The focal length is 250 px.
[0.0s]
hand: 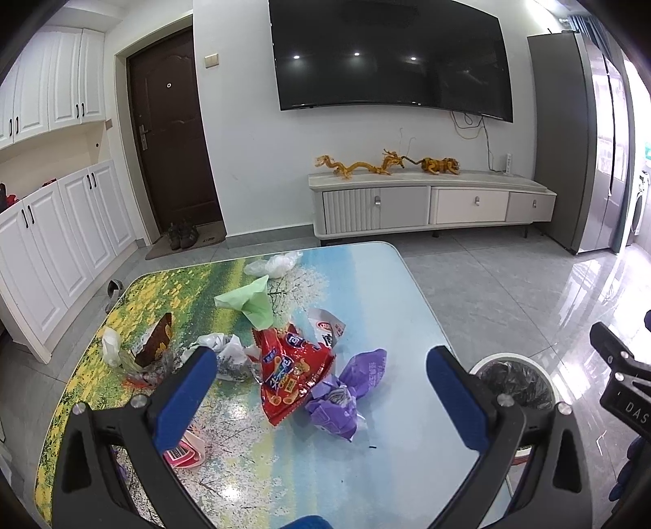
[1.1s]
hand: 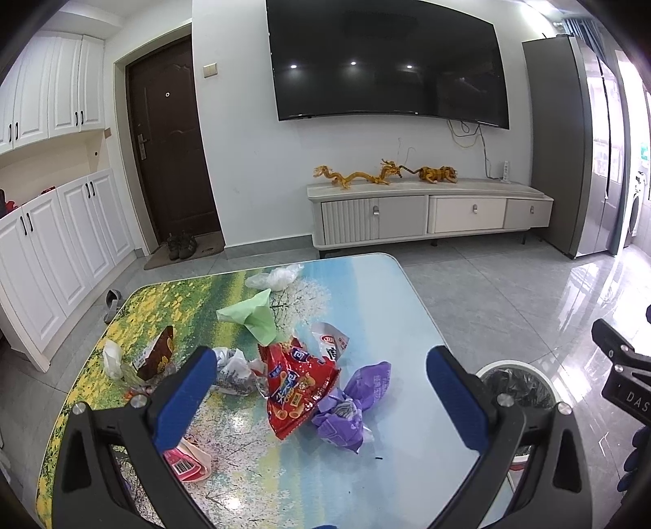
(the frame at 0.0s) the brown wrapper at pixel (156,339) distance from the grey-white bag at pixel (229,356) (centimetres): 12.6
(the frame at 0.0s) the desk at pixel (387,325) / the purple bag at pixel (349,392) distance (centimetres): 12.6
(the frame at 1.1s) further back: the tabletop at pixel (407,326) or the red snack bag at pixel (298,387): tabletop
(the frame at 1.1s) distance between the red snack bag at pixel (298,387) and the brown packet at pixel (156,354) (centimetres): 20.2
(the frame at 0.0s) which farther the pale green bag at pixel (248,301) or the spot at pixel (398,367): pale green bag at pixel (248,301)
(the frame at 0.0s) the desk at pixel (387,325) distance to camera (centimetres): 30.0
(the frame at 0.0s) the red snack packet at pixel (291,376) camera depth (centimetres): 21.2
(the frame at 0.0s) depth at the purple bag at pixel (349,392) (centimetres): 19.4
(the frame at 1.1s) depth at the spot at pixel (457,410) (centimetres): 7.1
